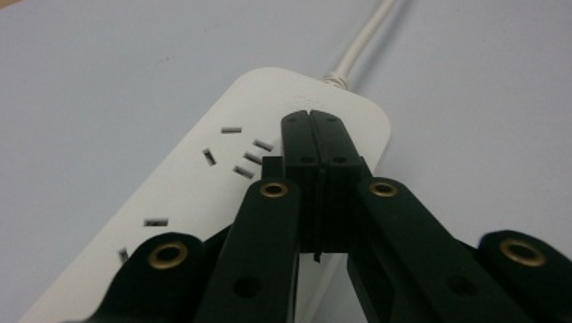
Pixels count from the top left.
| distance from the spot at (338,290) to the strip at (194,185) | 2.6 inches |
